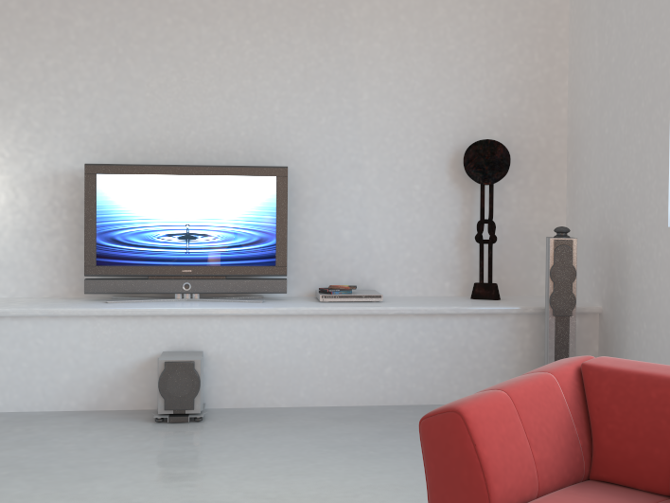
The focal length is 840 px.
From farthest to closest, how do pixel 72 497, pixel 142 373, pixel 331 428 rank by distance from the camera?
pixel 142 373
pixel 331 428
pixel 72 497

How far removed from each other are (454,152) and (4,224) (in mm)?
3211

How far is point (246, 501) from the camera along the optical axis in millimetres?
3727

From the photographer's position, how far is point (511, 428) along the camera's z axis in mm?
2708

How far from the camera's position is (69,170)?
5.80 meters

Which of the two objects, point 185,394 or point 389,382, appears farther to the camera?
point 389,382

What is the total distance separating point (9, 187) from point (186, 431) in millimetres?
2219

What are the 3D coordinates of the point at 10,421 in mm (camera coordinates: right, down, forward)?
(-1937, 1011, 5052)

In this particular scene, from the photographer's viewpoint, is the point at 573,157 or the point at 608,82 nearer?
the point at 608,82

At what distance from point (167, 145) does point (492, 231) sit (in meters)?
2.36

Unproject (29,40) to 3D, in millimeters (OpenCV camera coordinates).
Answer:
(-2099, -1452, 5727)

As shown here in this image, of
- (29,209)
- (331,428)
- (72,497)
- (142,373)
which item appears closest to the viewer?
(72,497)

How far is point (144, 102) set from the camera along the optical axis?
5.83 metres

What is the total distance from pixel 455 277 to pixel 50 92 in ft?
10.3

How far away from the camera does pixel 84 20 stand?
576 cm

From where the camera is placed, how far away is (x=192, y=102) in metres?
5.87

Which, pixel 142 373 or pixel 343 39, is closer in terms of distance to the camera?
pixel 142 373

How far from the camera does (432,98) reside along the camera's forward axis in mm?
6058

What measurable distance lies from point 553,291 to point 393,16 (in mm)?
2272

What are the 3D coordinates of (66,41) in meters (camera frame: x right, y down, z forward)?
(-1.85, -1.45, 5.75)

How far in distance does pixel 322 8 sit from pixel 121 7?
1401 millimetres

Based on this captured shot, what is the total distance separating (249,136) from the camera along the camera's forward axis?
593 cm

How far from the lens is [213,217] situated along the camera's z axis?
5.69 metres
